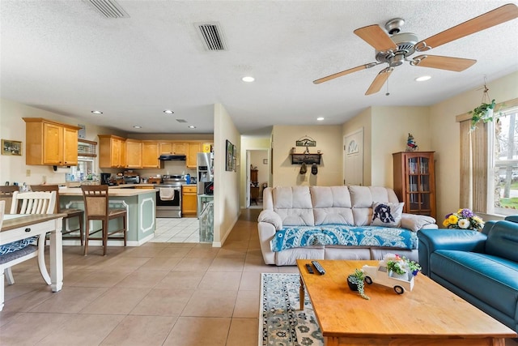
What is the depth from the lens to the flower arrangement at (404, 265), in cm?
151.7
